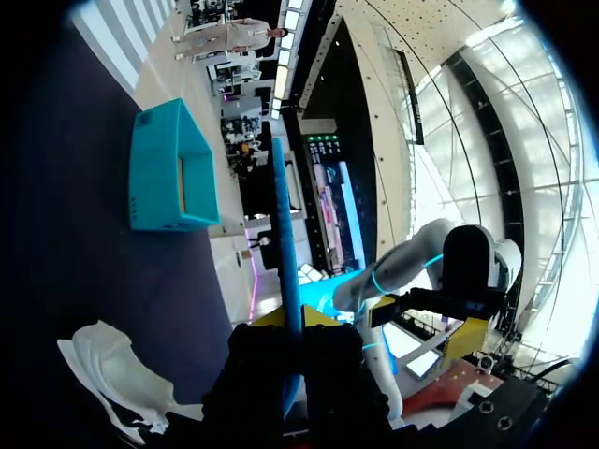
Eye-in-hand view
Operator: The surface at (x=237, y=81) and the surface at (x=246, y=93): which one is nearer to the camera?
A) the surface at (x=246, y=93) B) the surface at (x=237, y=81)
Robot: B) the surface at (x=237, y=81)
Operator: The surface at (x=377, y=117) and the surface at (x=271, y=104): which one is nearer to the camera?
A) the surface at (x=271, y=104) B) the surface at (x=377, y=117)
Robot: B) the surface at (x=377, y=117)
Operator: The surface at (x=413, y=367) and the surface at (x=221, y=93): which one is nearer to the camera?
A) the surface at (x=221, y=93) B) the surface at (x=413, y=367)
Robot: B) the surface at (x=413, y=367)
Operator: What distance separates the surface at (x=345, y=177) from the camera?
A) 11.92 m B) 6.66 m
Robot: B) 6.66 m
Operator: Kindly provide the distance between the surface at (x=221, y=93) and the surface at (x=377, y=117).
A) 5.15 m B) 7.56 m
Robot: A) 5.15 m
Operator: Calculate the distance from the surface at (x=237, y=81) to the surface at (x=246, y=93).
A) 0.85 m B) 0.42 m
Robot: A) 0.85 m
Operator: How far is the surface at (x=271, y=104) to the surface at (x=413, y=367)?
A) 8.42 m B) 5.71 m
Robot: A) 8.42 m
